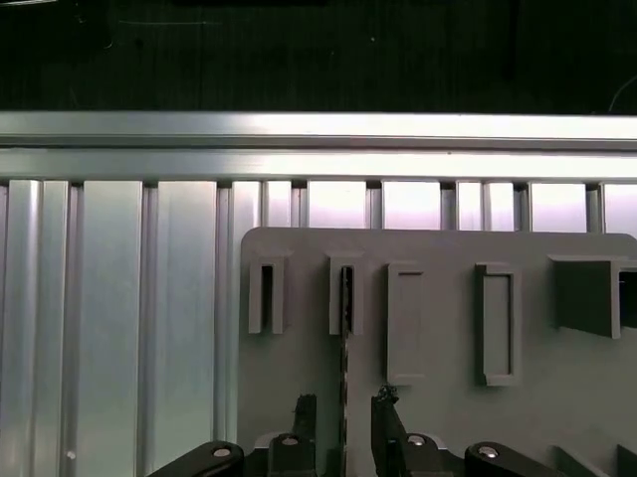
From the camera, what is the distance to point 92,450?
0.201 meters

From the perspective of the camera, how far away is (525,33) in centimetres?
105.7

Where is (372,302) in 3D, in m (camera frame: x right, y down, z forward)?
(0.028, 0.030, 0.199)

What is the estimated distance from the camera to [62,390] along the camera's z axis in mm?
202

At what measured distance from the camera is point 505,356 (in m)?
0.189

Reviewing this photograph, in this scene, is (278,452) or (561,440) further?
(561,440)

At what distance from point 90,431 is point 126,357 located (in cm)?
4.3

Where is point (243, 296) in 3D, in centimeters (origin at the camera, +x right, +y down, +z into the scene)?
(-3.8, 2.7, 20.1)

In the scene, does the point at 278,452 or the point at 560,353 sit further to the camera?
the point at 560,353

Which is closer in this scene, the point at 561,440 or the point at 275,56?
the point at 561,440

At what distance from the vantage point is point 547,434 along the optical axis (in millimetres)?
197

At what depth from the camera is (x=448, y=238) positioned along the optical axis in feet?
0.661

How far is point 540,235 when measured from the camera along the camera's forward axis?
0.666 ft

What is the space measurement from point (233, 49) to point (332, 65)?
266 mm

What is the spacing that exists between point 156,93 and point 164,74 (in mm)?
57

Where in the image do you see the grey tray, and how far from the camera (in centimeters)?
(438, 422), 19.7 centimeters

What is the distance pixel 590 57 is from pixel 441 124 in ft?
3.856

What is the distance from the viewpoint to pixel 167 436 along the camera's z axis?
20.2 cm
